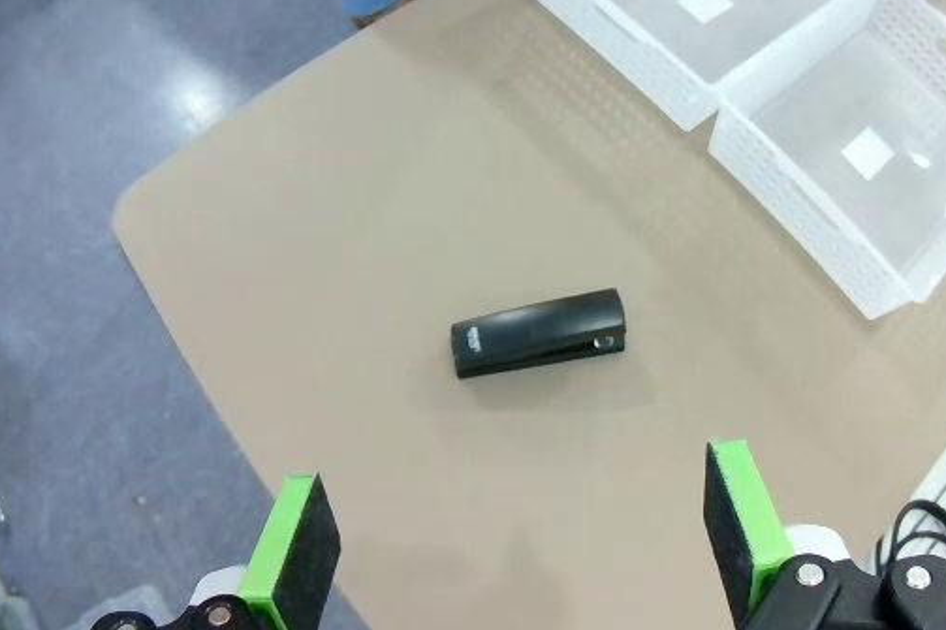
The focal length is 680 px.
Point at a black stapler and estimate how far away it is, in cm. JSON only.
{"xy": [568, 328], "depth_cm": 43.3}
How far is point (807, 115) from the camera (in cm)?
54.5
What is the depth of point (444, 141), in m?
0.541
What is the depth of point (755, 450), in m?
0.443
